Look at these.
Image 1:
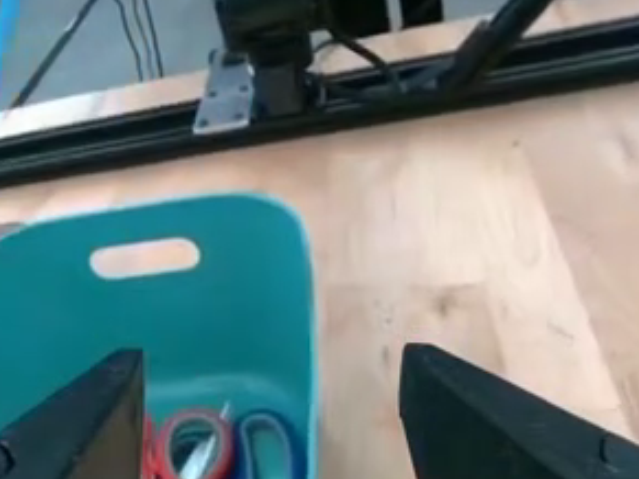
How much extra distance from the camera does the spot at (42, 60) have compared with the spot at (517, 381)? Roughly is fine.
3.0 meters
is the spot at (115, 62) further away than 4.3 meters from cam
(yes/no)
no
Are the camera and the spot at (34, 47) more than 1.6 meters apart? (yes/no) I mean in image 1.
yes
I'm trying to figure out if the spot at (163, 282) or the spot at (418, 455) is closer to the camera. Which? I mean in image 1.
the spot at (418, 455)
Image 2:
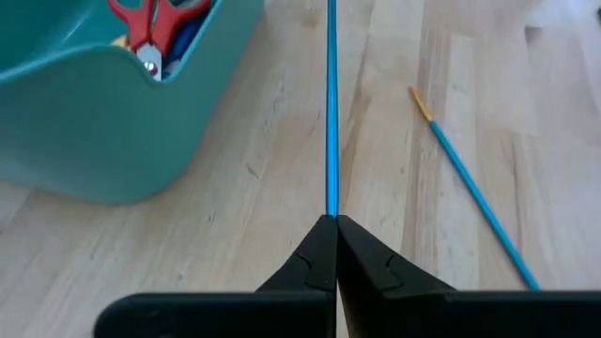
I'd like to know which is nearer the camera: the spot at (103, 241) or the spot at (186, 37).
the spot at (103, 241)
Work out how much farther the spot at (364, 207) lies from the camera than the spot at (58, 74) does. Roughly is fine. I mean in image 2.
0.1 meters
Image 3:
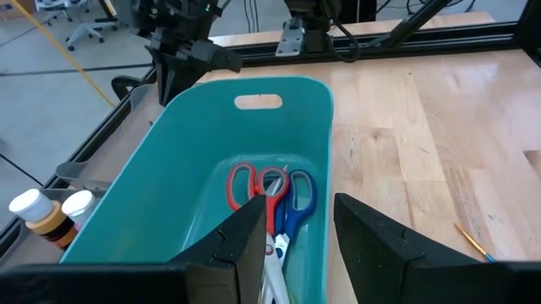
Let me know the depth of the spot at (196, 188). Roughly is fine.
0.4 meters
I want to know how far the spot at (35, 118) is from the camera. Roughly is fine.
2.4 meters
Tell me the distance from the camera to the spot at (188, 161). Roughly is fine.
0.3 meters
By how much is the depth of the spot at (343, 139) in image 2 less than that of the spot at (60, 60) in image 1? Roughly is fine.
3.1 meters
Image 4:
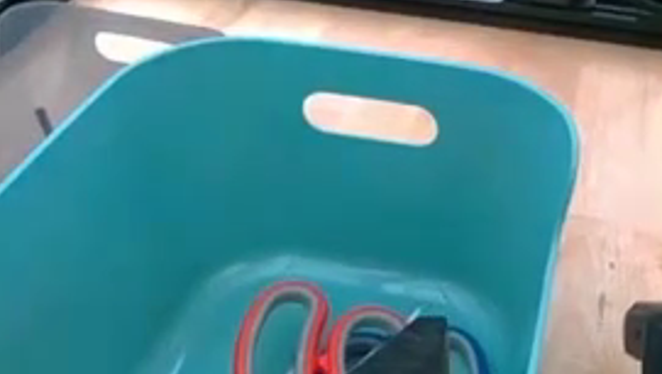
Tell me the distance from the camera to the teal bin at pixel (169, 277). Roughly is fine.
0.4 meters
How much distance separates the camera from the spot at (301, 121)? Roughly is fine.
0.4 meters
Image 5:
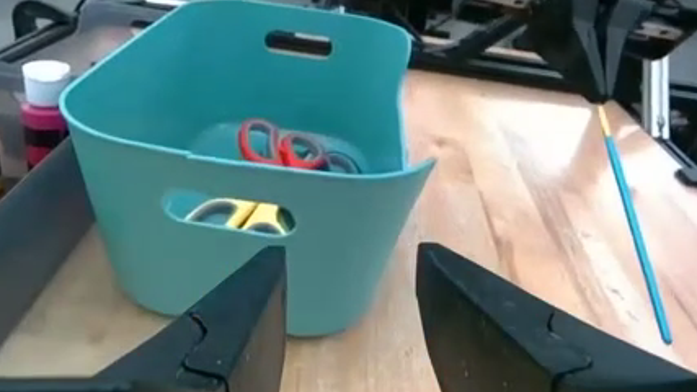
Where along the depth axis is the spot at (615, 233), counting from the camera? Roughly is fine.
0.4 meters
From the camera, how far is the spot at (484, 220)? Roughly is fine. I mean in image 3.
0.3 meters
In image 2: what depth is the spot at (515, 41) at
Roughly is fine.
0.3 meters
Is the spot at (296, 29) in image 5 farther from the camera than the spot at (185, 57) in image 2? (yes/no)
yes
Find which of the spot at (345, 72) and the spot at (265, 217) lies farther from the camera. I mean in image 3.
the spot at (345, 72)
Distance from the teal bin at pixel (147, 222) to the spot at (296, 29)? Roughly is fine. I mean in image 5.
0.3 meters
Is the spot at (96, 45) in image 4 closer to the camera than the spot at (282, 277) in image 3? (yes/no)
no
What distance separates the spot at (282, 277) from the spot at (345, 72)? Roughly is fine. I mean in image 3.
0.4 meters
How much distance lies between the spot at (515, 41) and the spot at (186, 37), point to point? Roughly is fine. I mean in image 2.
0.3 meters
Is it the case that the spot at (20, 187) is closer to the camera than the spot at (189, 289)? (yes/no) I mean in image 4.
yes
